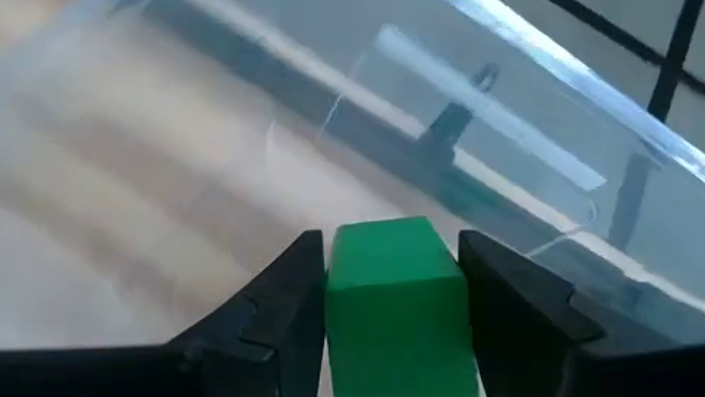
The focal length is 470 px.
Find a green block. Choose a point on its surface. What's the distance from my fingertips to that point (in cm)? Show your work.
Where the fingertips would meet: at (399, 249), depth ≈ 10.9 cm
Green block: at (397, 314), depth ≈ 8.8 cm
Forward = object depth - fingertip depth = 8.8 - 10.9 = -2.1 cm
Right of the fingertips ≈ -0.2 cm
Down from the fingertips ≈ 0.9 cm
Distance = √(forward² + right² + down²) = √((-2.1)² + (-0.2)² + 0.9²) = 2.3 cm
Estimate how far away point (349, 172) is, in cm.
30.0
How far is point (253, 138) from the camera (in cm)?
29.4
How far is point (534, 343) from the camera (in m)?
0.07
